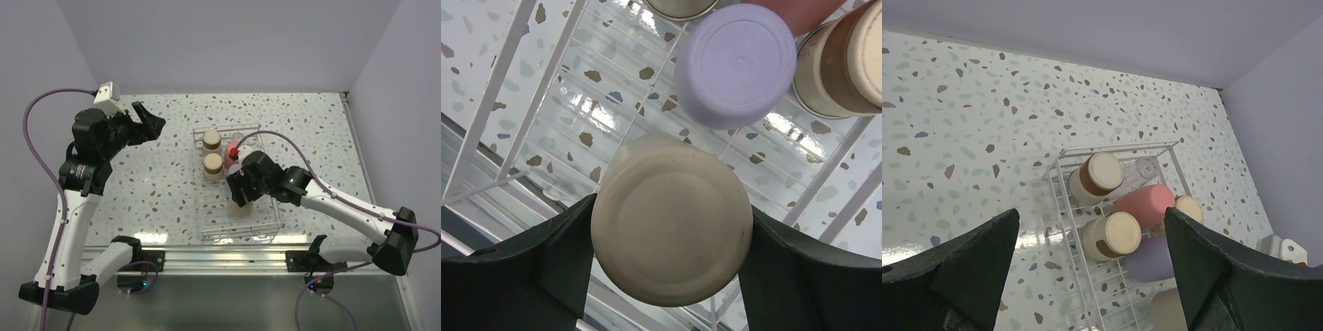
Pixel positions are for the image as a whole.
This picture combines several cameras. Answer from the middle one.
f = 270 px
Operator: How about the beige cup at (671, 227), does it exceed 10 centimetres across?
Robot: No.
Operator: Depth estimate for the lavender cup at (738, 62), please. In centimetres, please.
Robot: 12.7 centimetres.
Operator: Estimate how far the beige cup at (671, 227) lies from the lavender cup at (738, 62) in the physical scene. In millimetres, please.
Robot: 83 millimetres.
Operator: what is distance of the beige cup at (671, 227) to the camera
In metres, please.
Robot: 0.106 metres.
